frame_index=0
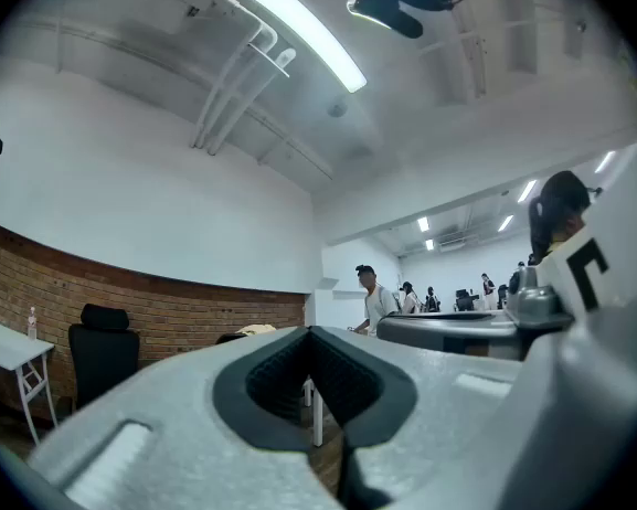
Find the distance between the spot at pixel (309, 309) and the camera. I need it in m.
2.27 meters.
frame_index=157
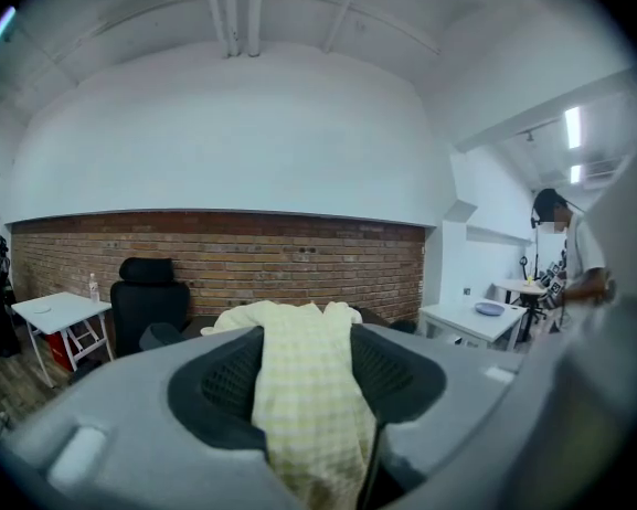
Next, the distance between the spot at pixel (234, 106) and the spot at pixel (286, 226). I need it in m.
0.92 meters.
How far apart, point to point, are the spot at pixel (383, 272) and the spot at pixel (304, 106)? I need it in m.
1.40 meters.
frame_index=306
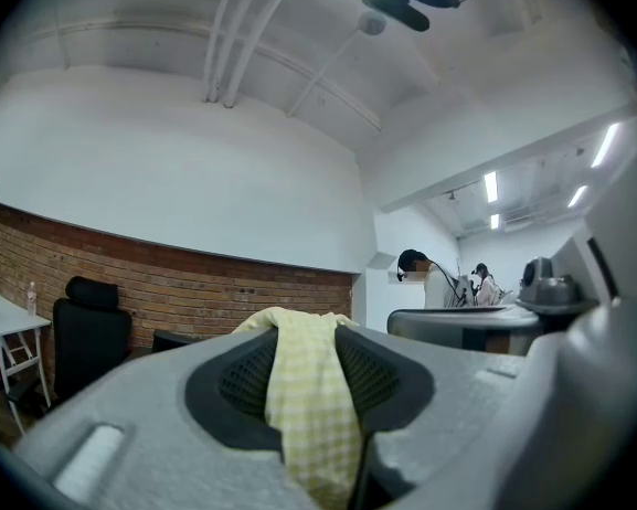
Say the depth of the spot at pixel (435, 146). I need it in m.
1.26 meters.
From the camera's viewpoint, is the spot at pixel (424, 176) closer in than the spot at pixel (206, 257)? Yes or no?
No.
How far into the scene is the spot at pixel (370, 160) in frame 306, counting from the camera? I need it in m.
1.93 meters.
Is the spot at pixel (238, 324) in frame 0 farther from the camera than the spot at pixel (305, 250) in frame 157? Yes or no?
Yes.
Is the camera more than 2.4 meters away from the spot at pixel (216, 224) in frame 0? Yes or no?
No.
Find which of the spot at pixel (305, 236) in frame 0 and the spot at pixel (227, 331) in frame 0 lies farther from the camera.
The spot at pixel (305, 236) in frame 0.
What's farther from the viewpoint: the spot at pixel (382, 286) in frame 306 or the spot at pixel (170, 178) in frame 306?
The spot at pixel (382, 286) in frame 306.
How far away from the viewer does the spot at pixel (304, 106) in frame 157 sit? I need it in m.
0.93 meters.
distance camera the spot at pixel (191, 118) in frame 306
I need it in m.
0.91 meters.
